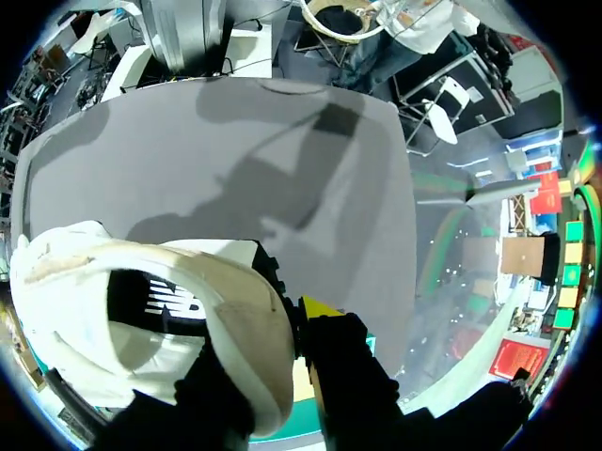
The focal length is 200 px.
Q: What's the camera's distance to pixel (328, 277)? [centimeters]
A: 45 cm
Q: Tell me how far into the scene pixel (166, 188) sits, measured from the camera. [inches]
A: 14 in
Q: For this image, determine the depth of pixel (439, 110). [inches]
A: 46 in
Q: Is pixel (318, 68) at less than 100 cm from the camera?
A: no
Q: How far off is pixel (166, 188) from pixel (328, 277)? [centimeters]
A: 42 cm
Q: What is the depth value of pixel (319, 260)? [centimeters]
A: 44 cm
